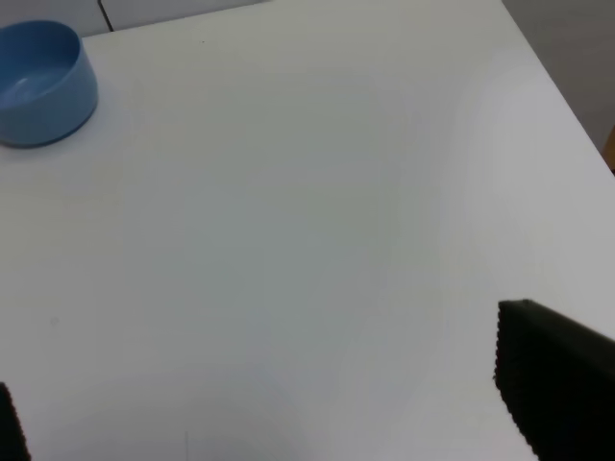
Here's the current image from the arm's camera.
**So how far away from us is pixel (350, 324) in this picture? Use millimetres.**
414 millimetres.

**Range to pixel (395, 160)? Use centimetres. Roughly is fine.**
51 centimetres.

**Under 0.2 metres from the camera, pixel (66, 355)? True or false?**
False.

